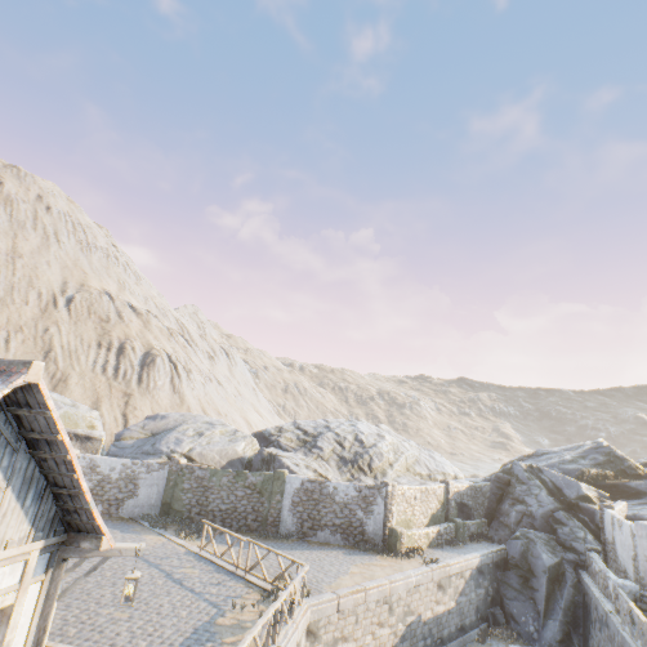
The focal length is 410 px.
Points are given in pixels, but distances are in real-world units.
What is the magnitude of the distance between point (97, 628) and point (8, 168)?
92.8 metres

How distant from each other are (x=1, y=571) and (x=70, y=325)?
55.4 m

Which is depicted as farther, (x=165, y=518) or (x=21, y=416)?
(x=165, y=518)

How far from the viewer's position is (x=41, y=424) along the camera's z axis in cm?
737

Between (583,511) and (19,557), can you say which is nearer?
(19,557)

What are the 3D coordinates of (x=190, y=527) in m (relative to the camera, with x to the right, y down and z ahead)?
(-6.67, 10.33, 22.65)

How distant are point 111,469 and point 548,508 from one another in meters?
25.2

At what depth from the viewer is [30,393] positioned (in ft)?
23.1

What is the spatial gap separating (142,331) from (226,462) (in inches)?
1622

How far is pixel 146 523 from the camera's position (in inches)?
925

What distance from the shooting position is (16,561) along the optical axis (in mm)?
7924

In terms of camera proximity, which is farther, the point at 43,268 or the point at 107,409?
the point at 43,268

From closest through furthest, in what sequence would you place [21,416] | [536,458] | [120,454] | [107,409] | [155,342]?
[21,416] → [120,454] → [536,458] → [107,409] → [155,342]

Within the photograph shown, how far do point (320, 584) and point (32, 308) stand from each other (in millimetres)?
53973

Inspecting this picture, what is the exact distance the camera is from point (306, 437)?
112ft

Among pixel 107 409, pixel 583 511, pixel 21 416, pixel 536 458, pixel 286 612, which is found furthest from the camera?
pixel 107 409

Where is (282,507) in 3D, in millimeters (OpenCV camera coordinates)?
(-2059, 9847, 23499)

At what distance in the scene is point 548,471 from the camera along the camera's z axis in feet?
87.1

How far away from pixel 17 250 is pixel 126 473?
52811 millimetres

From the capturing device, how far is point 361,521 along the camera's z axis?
2250cm

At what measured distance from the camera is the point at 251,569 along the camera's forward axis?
16.6m

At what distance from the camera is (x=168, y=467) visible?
83.7ft

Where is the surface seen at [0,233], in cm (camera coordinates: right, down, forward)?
(-4631, -1327, 6281)
